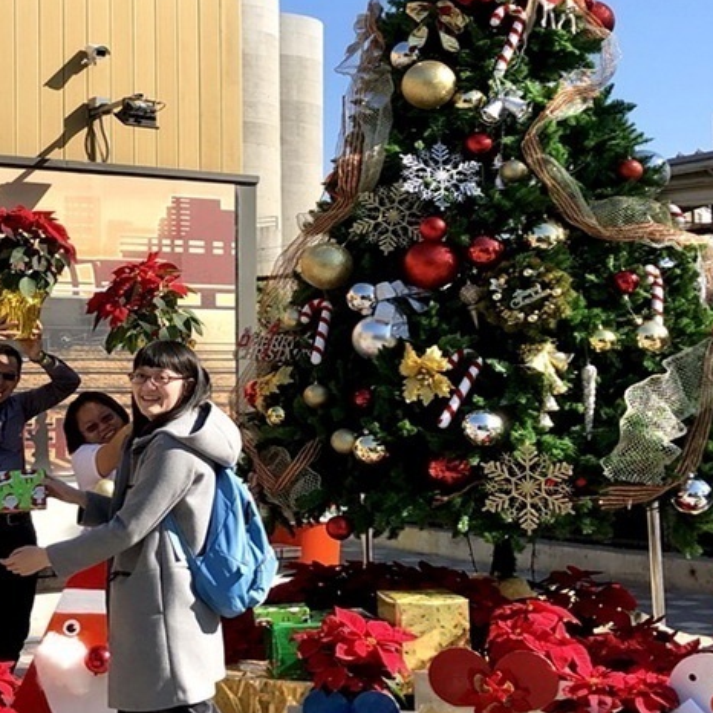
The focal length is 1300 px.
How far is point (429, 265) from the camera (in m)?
5.219
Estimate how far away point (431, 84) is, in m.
5.348
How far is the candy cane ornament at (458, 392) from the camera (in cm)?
506.6
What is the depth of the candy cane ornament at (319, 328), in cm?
544.5
